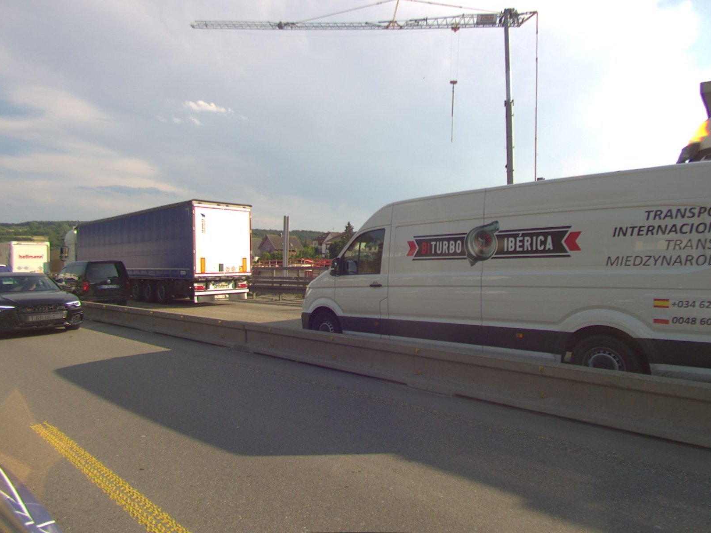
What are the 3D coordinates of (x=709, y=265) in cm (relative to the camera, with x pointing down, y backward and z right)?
(-1, -425, 343)

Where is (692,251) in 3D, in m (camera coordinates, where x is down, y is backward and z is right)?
(-0.15, -4.38, 3.37)

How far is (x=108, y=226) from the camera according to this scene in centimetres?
2230

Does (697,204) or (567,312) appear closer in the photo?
(697,204)

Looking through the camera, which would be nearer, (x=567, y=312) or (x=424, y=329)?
(x=567, y=312)

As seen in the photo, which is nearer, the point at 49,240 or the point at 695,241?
the point at 695,241

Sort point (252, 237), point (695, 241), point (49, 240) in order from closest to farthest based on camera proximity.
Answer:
point (695, 241) → point (252, 237) → point (49, 240)

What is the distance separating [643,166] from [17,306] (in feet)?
41.4

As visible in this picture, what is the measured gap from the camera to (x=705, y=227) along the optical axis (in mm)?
4303

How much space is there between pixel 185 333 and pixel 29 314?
429 centimetres

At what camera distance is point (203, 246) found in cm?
1645

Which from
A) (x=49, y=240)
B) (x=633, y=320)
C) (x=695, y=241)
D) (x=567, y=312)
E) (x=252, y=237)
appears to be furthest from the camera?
(x=49, y=240)

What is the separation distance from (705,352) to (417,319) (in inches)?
132

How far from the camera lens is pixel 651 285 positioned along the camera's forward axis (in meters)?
4.54

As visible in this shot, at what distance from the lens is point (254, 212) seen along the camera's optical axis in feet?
60.1

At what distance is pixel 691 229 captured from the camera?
4355mm

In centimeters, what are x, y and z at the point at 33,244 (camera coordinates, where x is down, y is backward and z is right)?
(-178, -3697, -2653)

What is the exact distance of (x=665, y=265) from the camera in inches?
177

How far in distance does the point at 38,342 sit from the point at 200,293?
7.46 m

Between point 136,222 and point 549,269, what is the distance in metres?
19.1

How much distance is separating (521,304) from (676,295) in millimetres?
1567

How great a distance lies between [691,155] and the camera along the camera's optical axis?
14.4 feet

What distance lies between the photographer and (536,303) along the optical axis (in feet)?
17.4
